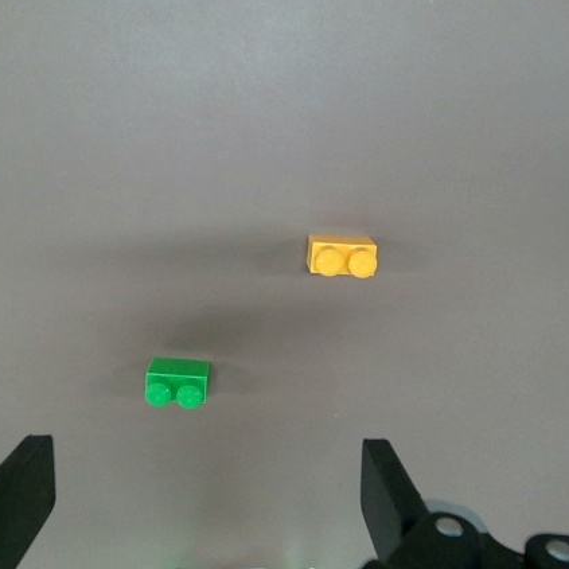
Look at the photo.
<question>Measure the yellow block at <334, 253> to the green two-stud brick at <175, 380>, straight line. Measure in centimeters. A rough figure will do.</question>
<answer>21 cm</answer>
